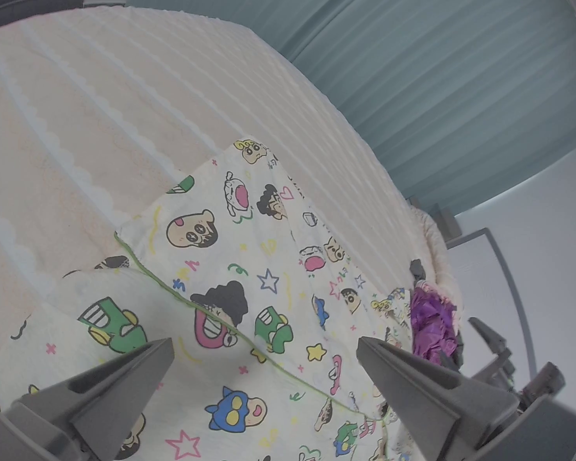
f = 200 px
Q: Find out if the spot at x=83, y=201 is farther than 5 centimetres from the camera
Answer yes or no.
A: Yes
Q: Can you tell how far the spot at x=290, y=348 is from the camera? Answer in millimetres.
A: 184 millimetres
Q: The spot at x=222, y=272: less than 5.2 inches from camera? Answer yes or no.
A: No
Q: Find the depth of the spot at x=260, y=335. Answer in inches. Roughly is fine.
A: 7 inches
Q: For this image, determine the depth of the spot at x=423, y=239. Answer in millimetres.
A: 1056 millimetres
